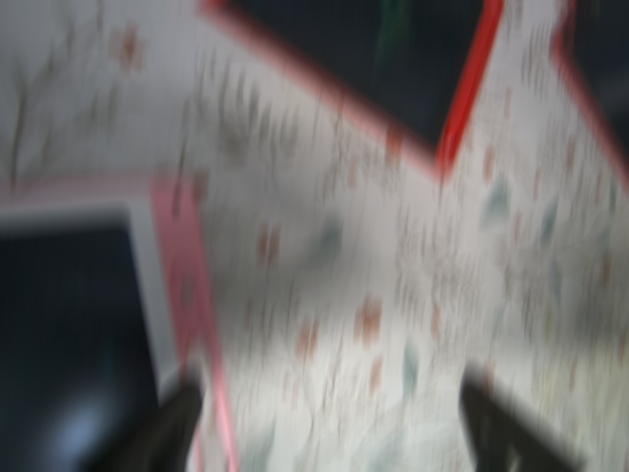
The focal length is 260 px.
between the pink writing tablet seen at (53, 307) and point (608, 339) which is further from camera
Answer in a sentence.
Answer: From the camera's viewpoint, the farther of the pink writing tablet seen at (53, 307) and point (608, 339) is point (608, 339).
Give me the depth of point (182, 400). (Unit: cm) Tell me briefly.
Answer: The distance from the camera to point (182, 400) is 8.7 cm.
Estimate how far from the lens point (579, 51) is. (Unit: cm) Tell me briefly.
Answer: Measured from the camera, point (579, 51) is 19.9 cm away.
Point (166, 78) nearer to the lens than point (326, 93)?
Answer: Yes.
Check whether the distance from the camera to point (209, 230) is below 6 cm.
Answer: No.
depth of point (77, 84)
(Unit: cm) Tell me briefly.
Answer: The depth of point (77, 84) is 10.4 cm.
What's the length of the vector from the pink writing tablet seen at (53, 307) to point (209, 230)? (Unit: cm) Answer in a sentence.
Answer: From the pink writing tablet seen at (53, 307) to point (209, 230) it is 5.7 cm.
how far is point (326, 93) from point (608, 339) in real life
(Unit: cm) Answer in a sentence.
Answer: The segment joining point (608, 339) and point (326, 93) has a length of 31.3 cm.
